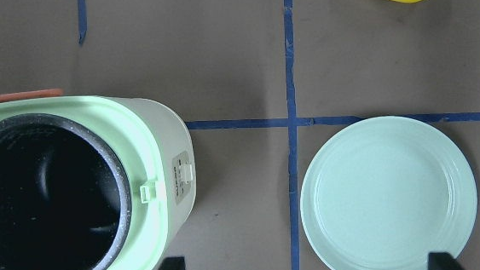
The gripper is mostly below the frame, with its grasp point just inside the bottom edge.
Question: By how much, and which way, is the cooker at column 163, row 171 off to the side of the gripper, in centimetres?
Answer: 10 to the left

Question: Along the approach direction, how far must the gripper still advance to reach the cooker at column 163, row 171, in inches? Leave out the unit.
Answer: 6

